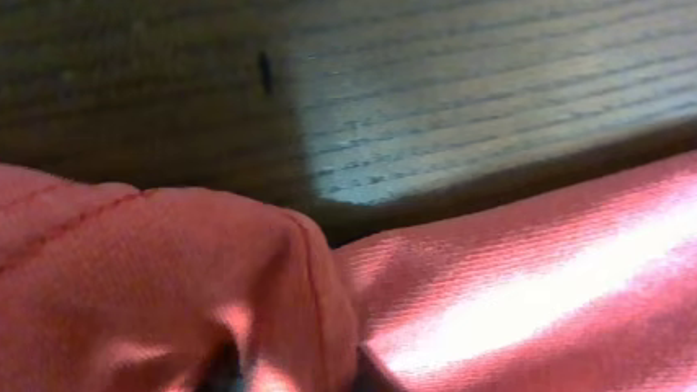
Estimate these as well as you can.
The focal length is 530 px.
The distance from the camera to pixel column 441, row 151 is 93 mm.
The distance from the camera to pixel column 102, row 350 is 77 mm.
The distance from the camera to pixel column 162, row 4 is 66 mm.
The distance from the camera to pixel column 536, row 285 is 108 mm.
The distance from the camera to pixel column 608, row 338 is 122 mm.
